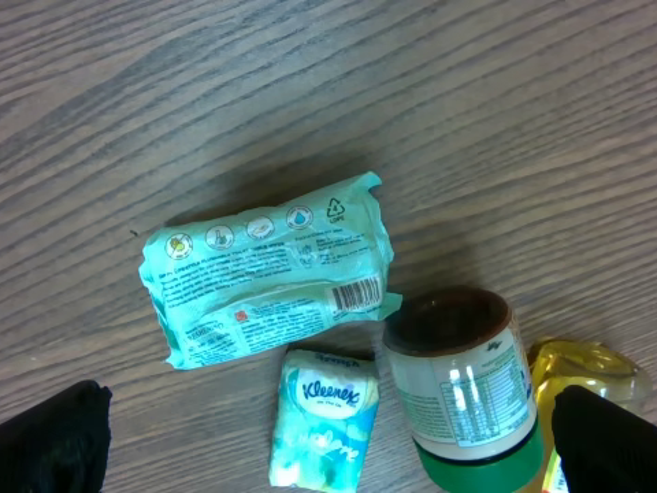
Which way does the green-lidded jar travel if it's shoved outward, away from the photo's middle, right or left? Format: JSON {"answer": "right"}
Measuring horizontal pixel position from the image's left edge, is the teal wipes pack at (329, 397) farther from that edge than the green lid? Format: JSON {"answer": "no"}
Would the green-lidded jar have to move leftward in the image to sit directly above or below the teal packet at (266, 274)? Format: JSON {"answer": "yes"}
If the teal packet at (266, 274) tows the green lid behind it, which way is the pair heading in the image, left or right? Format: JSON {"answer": "left"}
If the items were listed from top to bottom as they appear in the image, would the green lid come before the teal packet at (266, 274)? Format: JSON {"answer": "no"}
